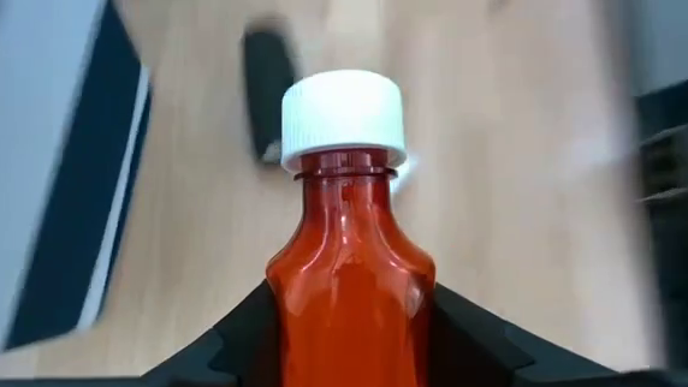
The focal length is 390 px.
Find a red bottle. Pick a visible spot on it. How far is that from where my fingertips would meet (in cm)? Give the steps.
Where the fingertips would meet: at (342, 288), depth ≈ 11.0 cm
Red bottle: at (349, 301), depth ≈ 8.0 cm
Forward = object depth - fingertip depth = 8.0 - 11.0 = -3.0 cm
Right of the fingertips ≈ -0.1 cm
Down from the fingertips ≈ -0.2 cm
Total distance = √(forward² + right² + down²) = √((-3.0)² + (-0.1)² + (-0.2)²) = 3.0 cm
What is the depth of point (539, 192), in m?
0.291
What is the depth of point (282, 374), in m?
0.087
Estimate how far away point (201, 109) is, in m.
0.319
